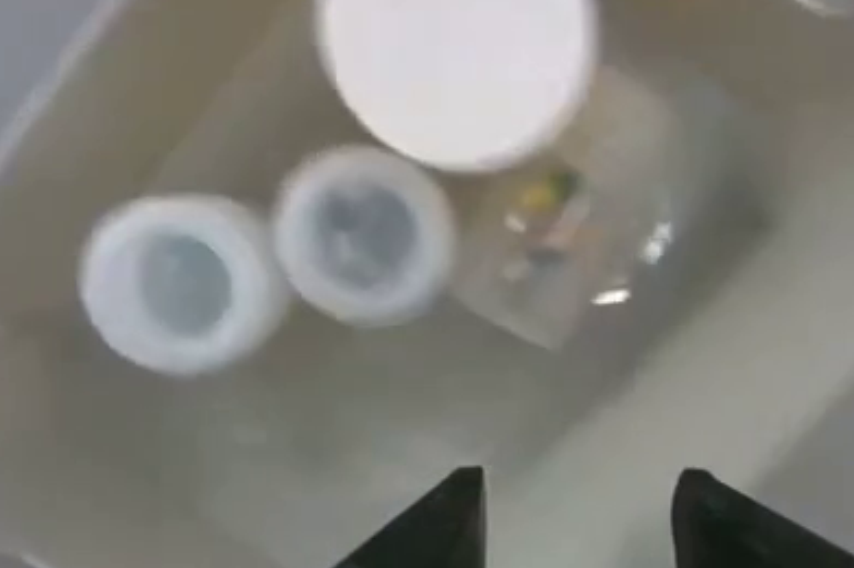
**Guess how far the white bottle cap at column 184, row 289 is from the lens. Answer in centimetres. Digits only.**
13.3

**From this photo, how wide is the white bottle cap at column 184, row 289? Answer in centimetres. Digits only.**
3.4

